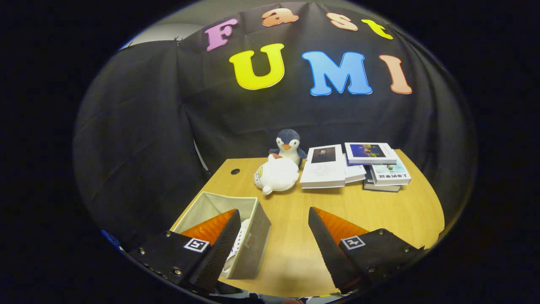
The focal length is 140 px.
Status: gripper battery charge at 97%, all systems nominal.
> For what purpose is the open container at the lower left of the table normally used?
It is normally used for storing or holding items.
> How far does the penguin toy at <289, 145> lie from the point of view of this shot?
58.9 cm
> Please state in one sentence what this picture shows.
The picture shows a gripper's view of a wooden table holding soft toys, boxes or books, and an open bin, with colourful lettering on a black backdrop behind it.
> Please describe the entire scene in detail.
A wooden table stands before a black cloth backdrop on which colourful letters spell "Fast UMI". On the table are a penguin toy, a white plush item, several mostly white boxes or books, and an open, light-coloured bin. Two dark gripper fingers with orange surfaces and square black-and-white markers extend into view from the bottom.
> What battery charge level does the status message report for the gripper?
The reported battery charge level is 97%.
